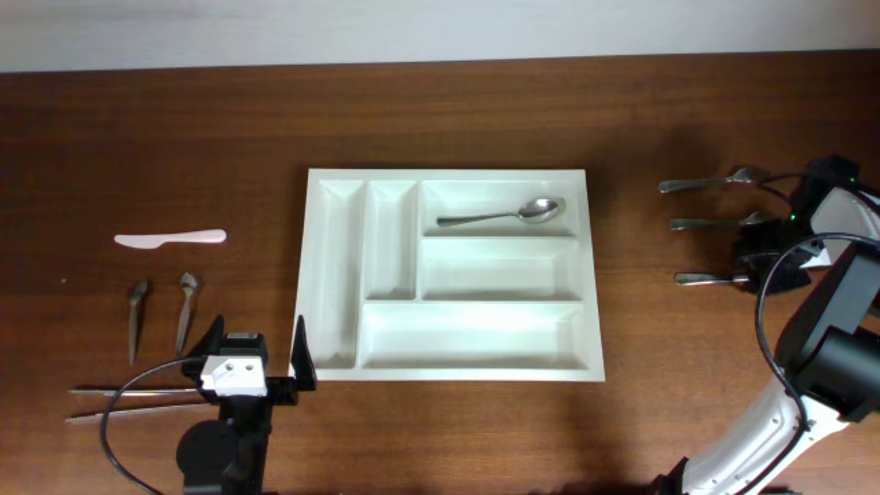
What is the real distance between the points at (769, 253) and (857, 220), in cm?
22.2
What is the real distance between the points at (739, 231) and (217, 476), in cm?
73.6
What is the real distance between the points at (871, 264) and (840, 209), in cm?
16.3
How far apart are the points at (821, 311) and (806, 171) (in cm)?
36.6
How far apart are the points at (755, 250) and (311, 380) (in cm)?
61.9
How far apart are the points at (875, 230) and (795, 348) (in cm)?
15.6
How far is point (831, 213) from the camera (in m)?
0.67
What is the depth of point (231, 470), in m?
0.59
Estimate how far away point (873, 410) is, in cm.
53.3
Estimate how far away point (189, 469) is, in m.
0.58
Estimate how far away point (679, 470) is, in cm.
71.9
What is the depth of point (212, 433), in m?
0.59
